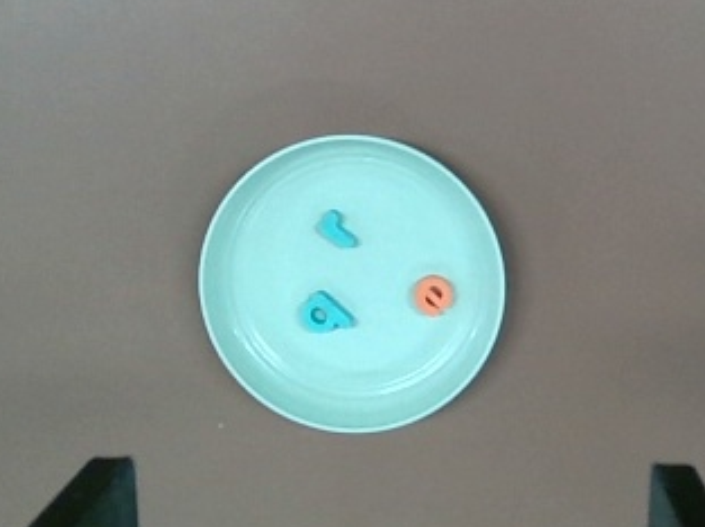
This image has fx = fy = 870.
<question>Estimate the distance from the camera to point (589, 77). Answer in centimeters. Number only.</question>
<answer>54.2</answer>
<question>What's the range from the camera to point (444, 7) (centimeters)? Number only.</question>
<answer>54.5</answer>
<question>need distance point (271, 411) to point (444, 203)
Answer in centimeters. Number only.</question>
<answer>19.2</answer>
<question>Depth to point (611, 449), please. Answer in centimeters. Number only.</question>
<answer>60.0</answer>
